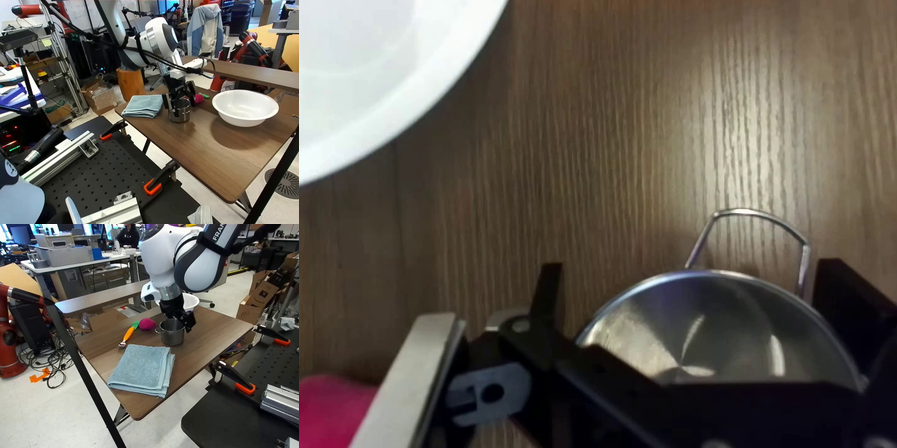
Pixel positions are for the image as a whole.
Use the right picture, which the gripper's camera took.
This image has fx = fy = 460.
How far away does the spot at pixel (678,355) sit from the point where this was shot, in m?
0.186 m.
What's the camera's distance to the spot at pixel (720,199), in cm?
20.6 cm.
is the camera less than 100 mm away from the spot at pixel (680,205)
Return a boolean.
False
